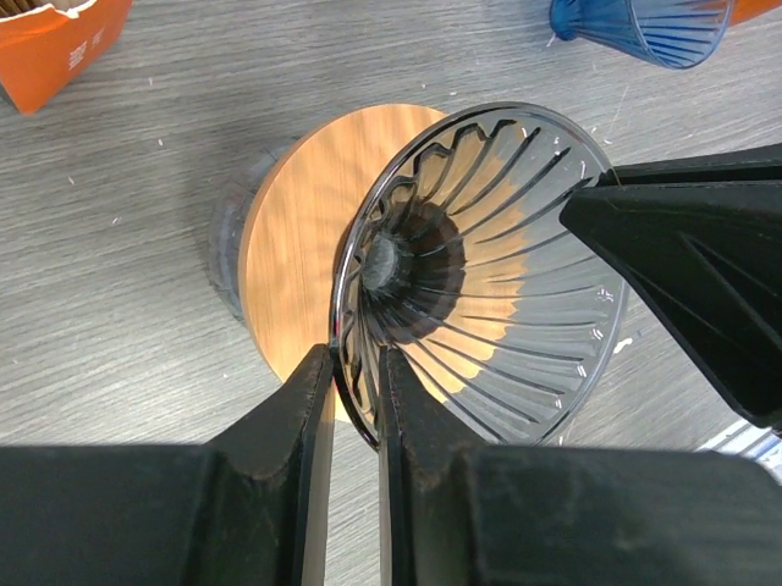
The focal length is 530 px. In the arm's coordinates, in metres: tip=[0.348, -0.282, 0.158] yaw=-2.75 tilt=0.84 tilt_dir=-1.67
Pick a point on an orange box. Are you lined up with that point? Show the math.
Orange box: at (28, 49)
Where the gripper would land if lowered straight down: (300, 333)
Gap right in the image ≈ -0.073 m
Gap up in the image ≈ 0.082 m
Image right, in the arm's axes = (cos(yaw), sin(yaw)) = (cos(-2.75), sin(-2.75)) = (-0.924, -0.382)
Image up, in the arm's axes = (-sin(yaw), cos(yaw)) = (0.382, -0.924)
Move = gap right * image right + gap up * image up = -0.073 * (-0.924, -0.382) + 0.082 * (0.382, -0.924) = (0.099, -0.048) m
Goal = tip + move = (0.348, -0.282) + (0.099, -0.048) = (0.447, -0.330) m
Distance to move = sqrt(0.099^2 + (-0.048)^2) = 0.110 m
Lined up (within 0.02 m)? 0.110 >= 0.02, so no
